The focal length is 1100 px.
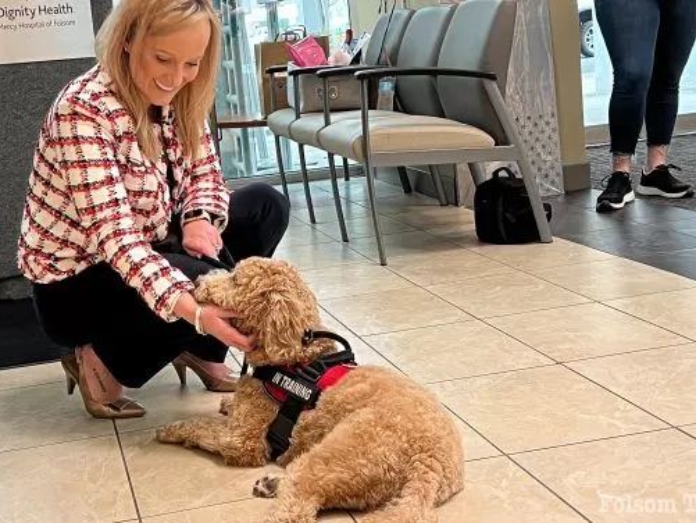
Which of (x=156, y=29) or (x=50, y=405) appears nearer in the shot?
(x=156, y=29)

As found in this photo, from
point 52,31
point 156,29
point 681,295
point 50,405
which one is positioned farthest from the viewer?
point 52,31

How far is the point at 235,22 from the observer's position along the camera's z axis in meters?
6.26

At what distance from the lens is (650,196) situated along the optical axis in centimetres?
479

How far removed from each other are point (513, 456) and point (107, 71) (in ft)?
3.65

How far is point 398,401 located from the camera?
187 centimetres

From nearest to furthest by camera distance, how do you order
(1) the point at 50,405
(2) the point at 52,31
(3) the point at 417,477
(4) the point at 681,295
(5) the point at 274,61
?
(3) the point at 417,477 < (1) the point at 50,405 < (4) the point at 681,295 < (2) the point at 52,31 < (5) the point at 274,61

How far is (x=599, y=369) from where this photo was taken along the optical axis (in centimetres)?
254

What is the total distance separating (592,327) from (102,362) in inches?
49.6

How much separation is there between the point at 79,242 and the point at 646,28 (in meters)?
2.93

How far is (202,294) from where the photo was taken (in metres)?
2.03

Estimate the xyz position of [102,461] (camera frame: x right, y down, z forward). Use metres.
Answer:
(-0.50, 0.40, 2.21)

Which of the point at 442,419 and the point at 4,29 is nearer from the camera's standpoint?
the point at 442,419

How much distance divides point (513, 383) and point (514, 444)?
37 cm

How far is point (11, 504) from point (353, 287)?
1.74 meters

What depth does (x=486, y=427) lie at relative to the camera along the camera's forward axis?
2.22 metres

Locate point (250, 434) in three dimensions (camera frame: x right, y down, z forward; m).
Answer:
(-0.19, 0.33, 2.10)

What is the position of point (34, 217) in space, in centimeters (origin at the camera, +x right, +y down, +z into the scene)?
(-66, -9, 230)

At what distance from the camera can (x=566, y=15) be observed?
17.0ft

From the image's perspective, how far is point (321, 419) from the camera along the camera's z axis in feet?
6.49

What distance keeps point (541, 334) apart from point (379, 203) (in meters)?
2.60

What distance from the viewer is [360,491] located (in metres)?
1.80

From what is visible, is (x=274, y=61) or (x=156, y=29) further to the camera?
(x=274, y=61)
